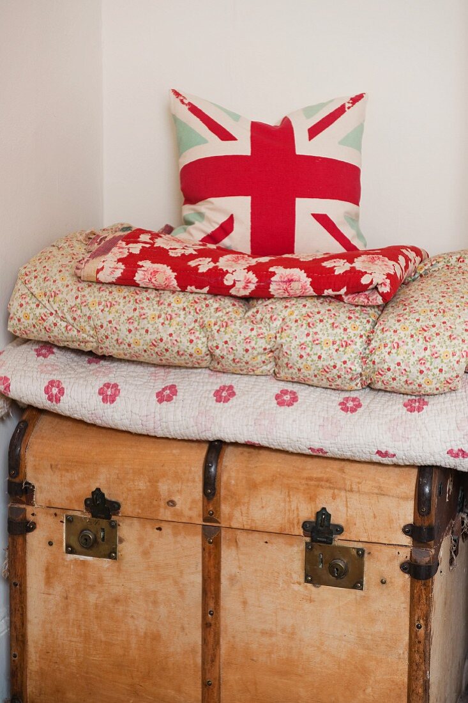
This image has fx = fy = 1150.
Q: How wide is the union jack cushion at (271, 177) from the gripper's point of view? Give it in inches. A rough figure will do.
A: 16 in
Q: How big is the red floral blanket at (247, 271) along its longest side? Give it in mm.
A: 637 mm
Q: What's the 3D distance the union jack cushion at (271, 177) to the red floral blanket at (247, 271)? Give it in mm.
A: 439 mm
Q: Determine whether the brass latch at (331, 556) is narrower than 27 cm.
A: yes
